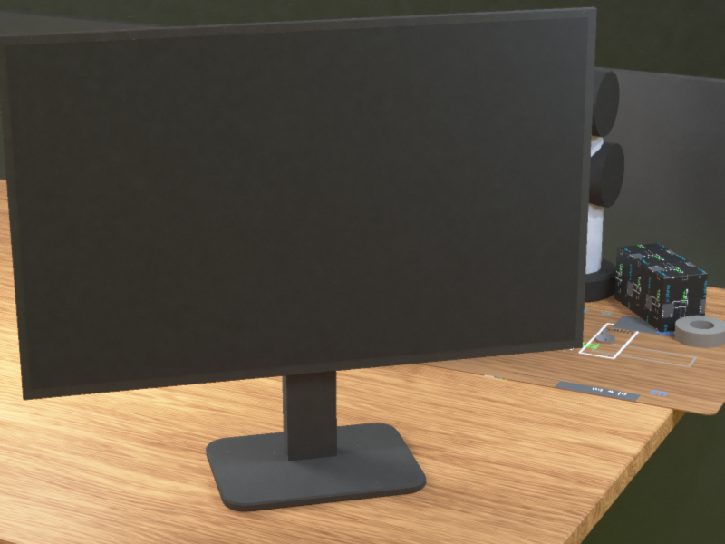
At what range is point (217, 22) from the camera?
5.230 m

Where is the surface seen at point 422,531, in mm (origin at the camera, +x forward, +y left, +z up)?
(1695, -61, -263)

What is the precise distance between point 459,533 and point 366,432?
0.792 feet

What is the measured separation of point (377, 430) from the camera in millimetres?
1906

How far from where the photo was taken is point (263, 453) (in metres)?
1.848

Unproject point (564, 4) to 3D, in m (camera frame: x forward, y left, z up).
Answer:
(5.712, -0.687, 0.910)

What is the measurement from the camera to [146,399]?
2.017m

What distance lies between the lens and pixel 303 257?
5.732 ft

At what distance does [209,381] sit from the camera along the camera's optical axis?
1767 millimetres

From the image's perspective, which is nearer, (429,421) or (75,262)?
(75,262)

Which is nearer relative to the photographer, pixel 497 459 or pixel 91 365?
pixel 91 365

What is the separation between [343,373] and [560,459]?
1.148 ft

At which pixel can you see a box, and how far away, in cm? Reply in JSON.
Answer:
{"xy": [659, 285], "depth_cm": 220.5}

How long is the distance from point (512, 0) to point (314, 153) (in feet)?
13.220

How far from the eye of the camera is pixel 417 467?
1814mm

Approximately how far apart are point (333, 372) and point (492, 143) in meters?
0.299

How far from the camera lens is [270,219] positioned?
5.661ft

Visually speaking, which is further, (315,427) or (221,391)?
(221,391)
